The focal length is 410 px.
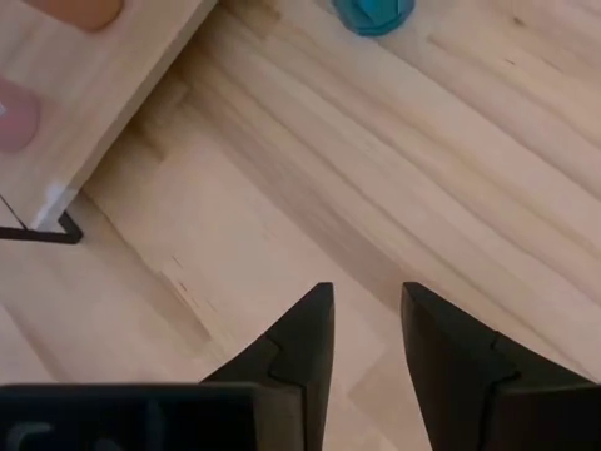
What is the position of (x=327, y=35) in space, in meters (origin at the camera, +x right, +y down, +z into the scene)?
(0.022, -0.150, 0.319)

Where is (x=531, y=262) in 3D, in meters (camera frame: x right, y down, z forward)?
(0.148, 0.024, 0.247)

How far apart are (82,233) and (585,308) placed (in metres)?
0.400

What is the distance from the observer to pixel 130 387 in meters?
0.037

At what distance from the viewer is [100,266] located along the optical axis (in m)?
0.369

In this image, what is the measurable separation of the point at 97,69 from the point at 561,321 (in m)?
0.391

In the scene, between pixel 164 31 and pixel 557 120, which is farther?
pixel 164 31

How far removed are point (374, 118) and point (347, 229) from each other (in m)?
0.085

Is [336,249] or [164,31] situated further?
[164,31]

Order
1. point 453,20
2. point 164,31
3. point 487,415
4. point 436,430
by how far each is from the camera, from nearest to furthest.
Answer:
point 487,415, point 436,430, point 453,20, point 164,31

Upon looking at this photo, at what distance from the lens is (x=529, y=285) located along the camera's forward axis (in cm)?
24.6

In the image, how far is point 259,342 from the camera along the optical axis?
0.072 metres

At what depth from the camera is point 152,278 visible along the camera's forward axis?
0.347 metres

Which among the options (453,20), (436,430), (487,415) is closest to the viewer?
(487,415)

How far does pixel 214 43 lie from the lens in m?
0.355

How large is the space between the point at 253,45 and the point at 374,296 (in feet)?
0.746

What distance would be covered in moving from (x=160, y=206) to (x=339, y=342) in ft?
0.620

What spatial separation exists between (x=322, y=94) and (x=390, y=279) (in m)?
0.151

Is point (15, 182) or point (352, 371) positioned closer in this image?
point (352, 371)

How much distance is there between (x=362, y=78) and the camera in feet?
0.998

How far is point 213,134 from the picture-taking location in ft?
1.128

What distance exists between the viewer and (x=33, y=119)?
35.0 centimetres

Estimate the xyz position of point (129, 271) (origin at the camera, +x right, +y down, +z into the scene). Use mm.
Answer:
(-144, 39, 357)
